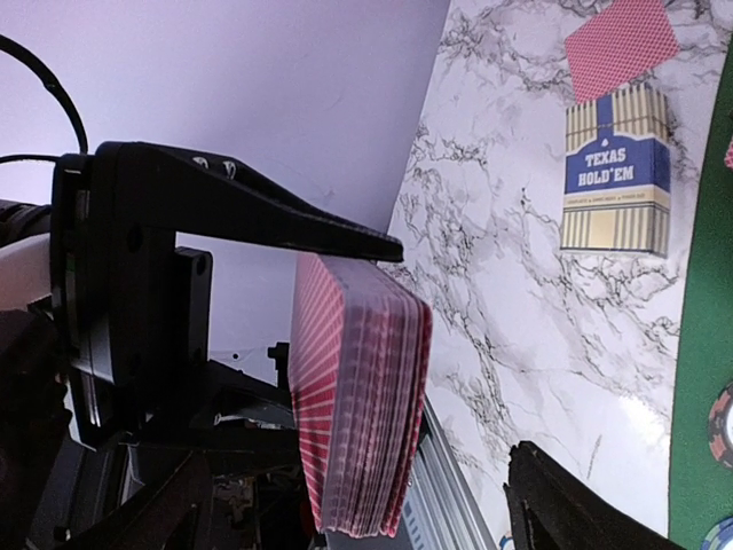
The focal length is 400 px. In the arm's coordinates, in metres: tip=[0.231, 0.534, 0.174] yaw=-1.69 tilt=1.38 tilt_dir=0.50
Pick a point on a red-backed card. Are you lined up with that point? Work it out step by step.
Red-backed card: at (627, 39)
Spot straight below the gripper: (671, 423)
Gap right in the image ≈ 0.068 m (measured in the arm's xy plane; from this camera angle, the point appears left of the landing spot)
Gap up in the image ≈ 0.209 m
Image right, in the arm's axes = (cos(yaw), sin(yaw)) = (cos(-1.69), sin(-1.69)) = (-0.119, -0.993)
Image up, in the arm's axes = (-sin(yaw), cos(yaw)) = (0.993, -0.119)
Move = gap right × image right + gap up × image up = 0.068 × (-0.119, -0.993) + 0.209 × (0.993, -0.119) = (0.199, -0.092) m
Goal = tip + move = (0.231, 0.534) + (0.199, -0.092) = (0.430, 0.442) m
Distance to move = √(0.199² + (-0.092)²) = 0.219 m
Lined up (within 0.02 m)? 0.219 ≥ 0.02, so no
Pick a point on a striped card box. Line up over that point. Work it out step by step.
Striped card box: at (616, 136)
Spot straight below the gripper: (671, 423)
Gap right in the image ≈ 0.031 m (measured in the arm's xy plane; from this camera angle, the point appears left of the landing spot)
Gap up in the image ≈ 0.144 m
Image right, in the arm's axes = (cos(yaw), sin(yaw)) = (cos(-1.69), sin(-1.69)) = (-0.119, -0.993)
Image up, in the arm's axes = (-sin(yaw), cos(yaw)) = (0.993, -0.119)
Move = gap right × image right + gap up × image up = 0.031 × (-0.119, -0.993) + 0.144 × (0.993, -0.119) = (0.139, -0.048) m
Goal = tip + move = (0.231, 0.534) + (0.139, -0.048) = (0.370, 0.486) m
Distance to move = √(0.139² + (-0.048)²) = 0.147 m
Already lined up (within 0.02 m)? 0.147 ≥ 0.02, so no
